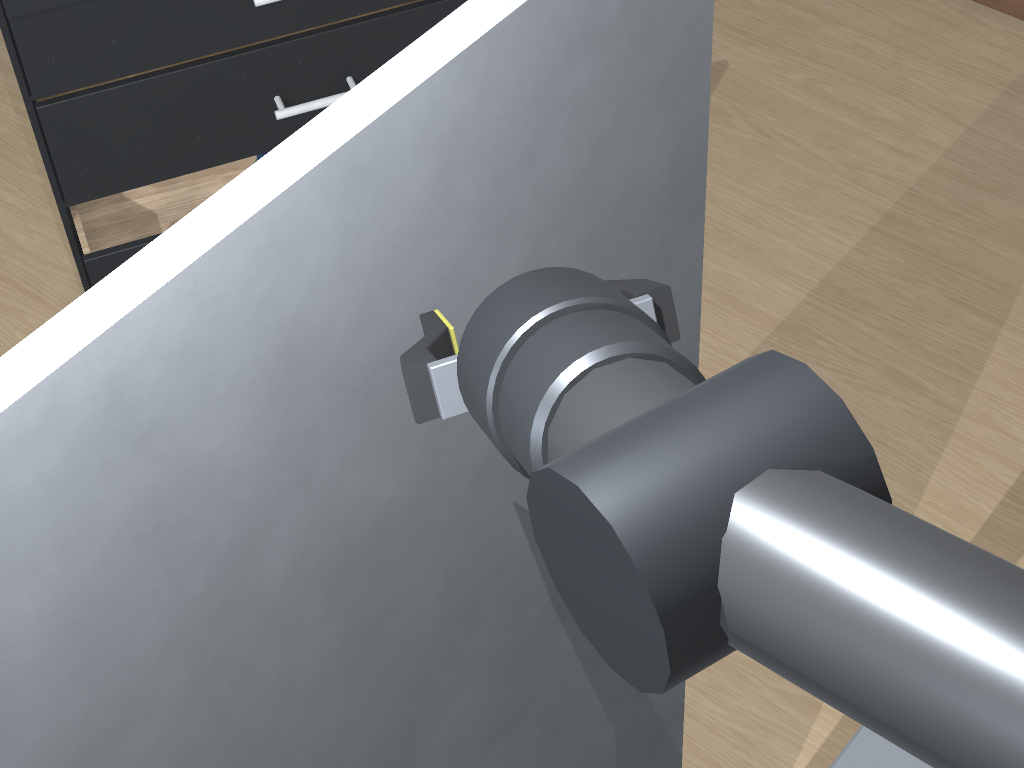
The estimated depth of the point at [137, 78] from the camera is 2.05 m.
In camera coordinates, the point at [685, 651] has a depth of 0.49 m.
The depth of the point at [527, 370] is 0.60 m.
